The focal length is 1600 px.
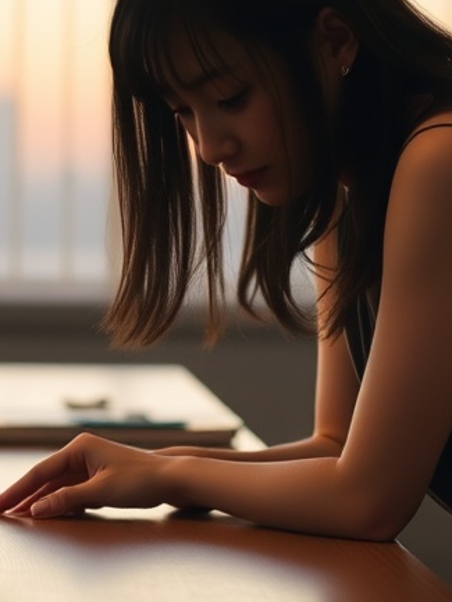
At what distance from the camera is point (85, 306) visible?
15.3ft

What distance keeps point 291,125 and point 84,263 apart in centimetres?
317

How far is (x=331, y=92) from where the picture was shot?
1.57 m

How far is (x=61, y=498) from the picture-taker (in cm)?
141

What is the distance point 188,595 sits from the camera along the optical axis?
1.09m

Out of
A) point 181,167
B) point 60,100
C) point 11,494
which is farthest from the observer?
point 60,100

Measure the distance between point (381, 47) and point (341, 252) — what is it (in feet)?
0.66

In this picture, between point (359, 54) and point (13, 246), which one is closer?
point (359, 54)

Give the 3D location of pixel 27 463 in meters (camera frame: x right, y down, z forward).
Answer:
(-0.23, 0.18, 1.81)

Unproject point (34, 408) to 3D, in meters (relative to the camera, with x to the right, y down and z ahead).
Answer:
(-0.28, 0.16, 2.33)

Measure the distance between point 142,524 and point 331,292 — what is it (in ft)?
1.20

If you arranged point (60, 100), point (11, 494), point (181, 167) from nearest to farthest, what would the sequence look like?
point (11, 494), point (181, 167), point (60, 100)

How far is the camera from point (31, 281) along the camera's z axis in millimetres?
4682

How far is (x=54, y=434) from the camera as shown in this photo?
2009 millimetres

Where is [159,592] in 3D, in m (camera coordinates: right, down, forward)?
(-0.05, 0.20, 1.10)

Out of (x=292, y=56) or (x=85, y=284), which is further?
(x=85, y=284)

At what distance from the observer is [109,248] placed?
4680 millimetres

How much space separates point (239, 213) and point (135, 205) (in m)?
2.72

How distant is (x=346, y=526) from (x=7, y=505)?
0.31 m

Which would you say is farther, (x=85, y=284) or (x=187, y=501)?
(x=85, y=284)

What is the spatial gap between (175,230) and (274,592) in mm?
702

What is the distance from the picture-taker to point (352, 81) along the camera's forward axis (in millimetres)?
1584

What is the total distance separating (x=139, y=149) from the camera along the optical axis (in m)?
1.71
